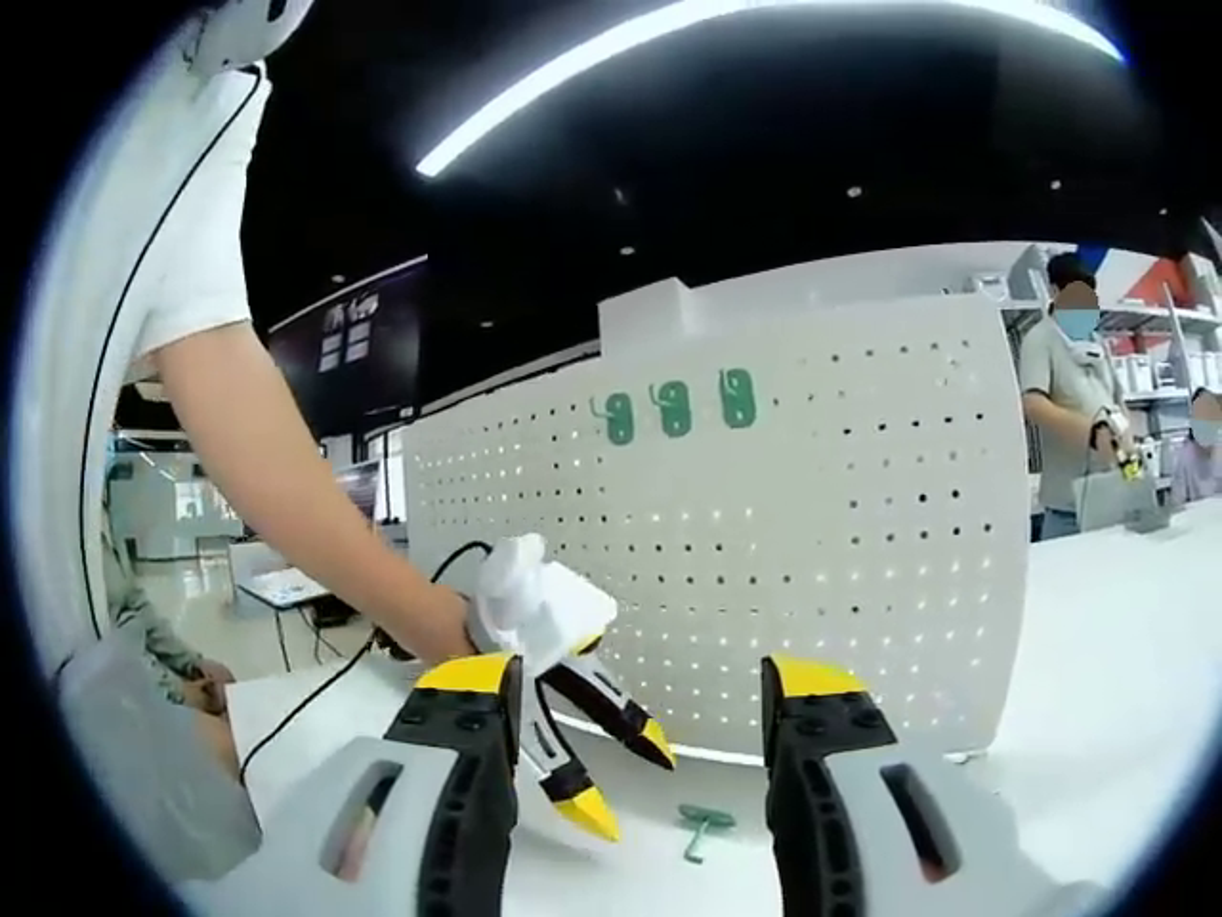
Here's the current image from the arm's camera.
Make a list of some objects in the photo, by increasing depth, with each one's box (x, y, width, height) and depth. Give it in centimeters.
1. white pegboard: [405, 296, 624, 457], 25.2 cm
2. green plastic hook: [720, 369, 36, 61], 29.3 cm
3. green plastic hook: [649, 380, 44, 57], 31.9 cm
4. green plastic hook: [590, 392, 44, 53], 34.4 cm

